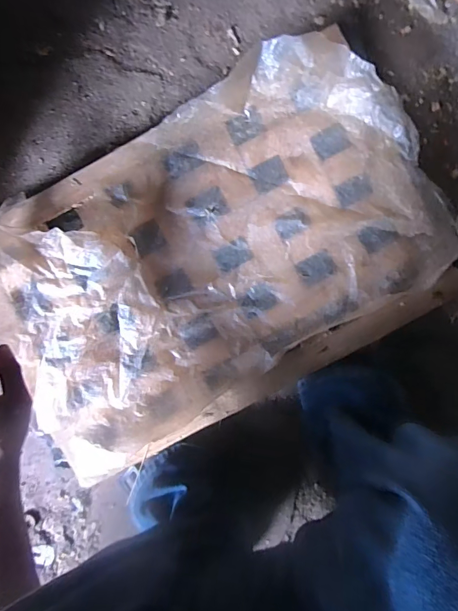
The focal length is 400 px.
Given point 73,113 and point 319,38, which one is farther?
point 73,113

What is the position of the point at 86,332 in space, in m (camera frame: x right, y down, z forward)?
(-0.178, 0.031, 0.488)

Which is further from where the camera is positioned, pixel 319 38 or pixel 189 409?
pixel 189 409

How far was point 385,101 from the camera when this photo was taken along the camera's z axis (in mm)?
429

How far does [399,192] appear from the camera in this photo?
1.535 feet

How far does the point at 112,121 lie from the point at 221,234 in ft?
0.654

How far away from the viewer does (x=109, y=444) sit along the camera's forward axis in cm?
48.9

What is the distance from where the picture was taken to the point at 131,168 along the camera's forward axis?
17.38 inches

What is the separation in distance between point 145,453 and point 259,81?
0.476m

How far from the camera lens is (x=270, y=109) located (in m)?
0.449

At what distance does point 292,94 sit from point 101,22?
251 millimetres

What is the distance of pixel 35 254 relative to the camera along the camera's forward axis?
1.516 feet

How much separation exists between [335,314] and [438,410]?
21.1cm

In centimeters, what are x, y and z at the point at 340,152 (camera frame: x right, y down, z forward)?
(13.0, -18.2, 45.9)

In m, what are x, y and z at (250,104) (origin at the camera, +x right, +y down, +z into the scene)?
(0.024, -0.237, 0.443)

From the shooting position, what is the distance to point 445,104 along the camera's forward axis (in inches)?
19.14

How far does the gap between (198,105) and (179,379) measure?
32.8cm

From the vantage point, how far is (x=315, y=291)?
19.38 inches

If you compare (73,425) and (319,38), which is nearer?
(319,38)

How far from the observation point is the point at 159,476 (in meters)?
0.522

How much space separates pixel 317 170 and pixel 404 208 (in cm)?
11.1
